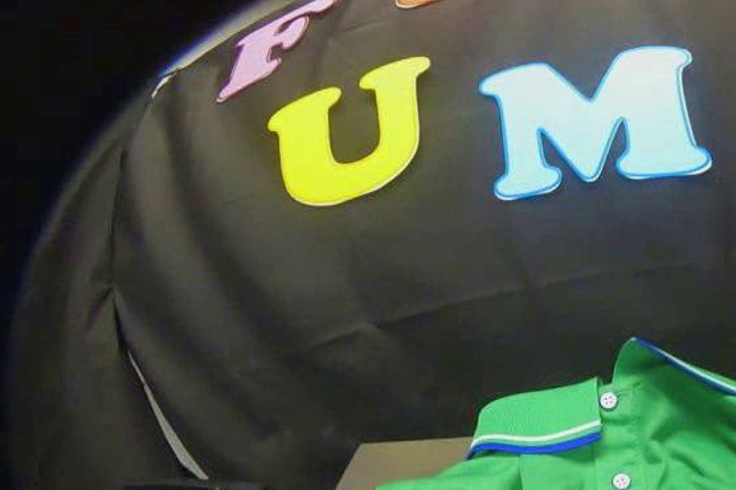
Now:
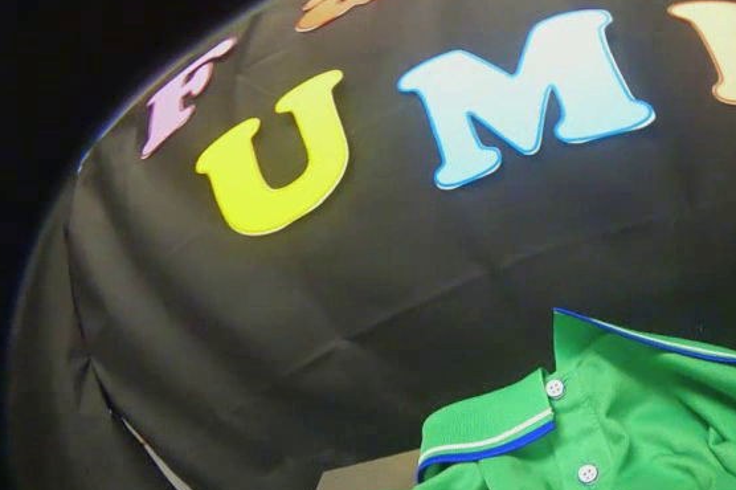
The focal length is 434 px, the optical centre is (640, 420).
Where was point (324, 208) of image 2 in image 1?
[383, 193]
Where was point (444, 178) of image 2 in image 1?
[503, 188]
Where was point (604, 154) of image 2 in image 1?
[656, 193]
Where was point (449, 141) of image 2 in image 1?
[516, 152]
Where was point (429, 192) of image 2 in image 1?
[486, 199]
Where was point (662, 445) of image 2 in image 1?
[698, 467]
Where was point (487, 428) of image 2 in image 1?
[540, 425]
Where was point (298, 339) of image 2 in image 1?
[325, 315]
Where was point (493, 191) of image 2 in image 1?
[546, 210]
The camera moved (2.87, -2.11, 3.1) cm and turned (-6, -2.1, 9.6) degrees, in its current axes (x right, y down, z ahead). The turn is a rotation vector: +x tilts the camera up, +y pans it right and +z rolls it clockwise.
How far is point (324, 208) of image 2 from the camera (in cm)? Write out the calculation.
Same point in image 1: (383, 193)
Lens distortion: too large to triangulate
Depth ≈ 49.4 cm
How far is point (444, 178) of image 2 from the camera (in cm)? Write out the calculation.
Same point in image 1: (503, 188)
Lens distortion: too large to triangulate
Depth ≈ 53.7 cm
